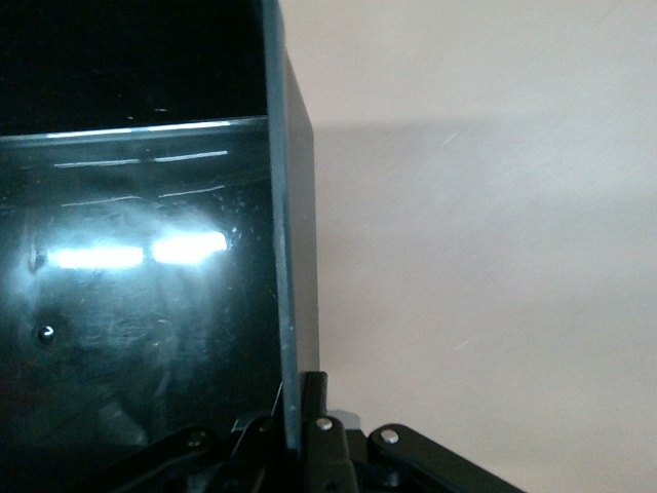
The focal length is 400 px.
- I need to know: is the point at <271, 454> nearer the camera than the point at <439, 428> is? Reply YES or NO.
- YES
- I need to know: is the point at <496, 294> nearer the camera than the point at <125, 394> is? Reply YES or NO.
- NO
- I need to know: is the point at <519, 234> nearer the camera than the point at <104, 250> is? Reply YES or NO.
- NO
- How far away from the viewer does the point at <478, 25> sit? Report lengths in mm.
- 284 mm
- How far off is the point at <271, 454> from the point at <125, 394>? Report lengths in mm.
- 168 mm
- Work out how far the point at <478, 25> is from the point at <439, 428>. Report lengths in mm.
- 306 mm
- Can you estimate how far the point at <104, 250> is from the point at <519, 234>? Report lengths in mm.
- 282 mm
